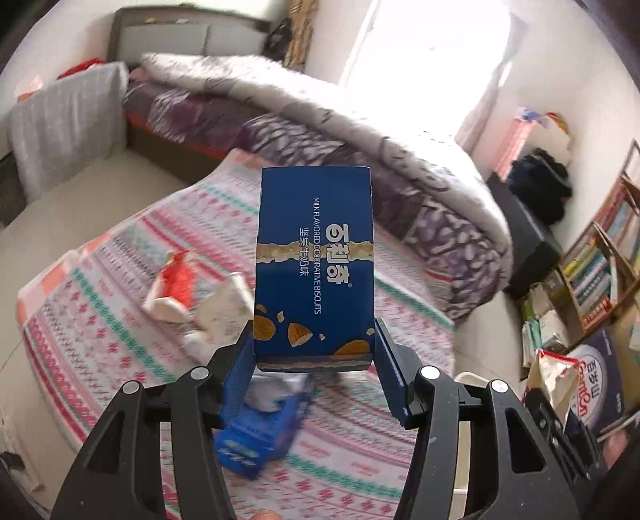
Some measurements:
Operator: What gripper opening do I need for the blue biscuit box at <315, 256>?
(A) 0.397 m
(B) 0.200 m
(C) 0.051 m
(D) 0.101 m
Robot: (C)
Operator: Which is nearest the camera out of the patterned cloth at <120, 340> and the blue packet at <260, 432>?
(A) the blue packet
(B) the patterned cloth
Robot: (A)
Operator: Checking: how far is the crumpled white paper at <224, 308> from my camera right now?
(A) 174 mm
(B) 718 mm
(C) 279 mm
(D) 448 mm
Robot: (C)
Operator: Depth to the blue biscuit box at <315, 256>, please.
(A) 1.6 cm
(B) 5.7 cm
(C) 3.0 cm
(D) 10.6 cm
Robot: (D)
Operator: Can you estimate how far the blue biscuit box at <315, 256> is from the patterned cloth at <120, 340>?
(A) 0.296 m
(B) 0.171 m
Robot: (A)
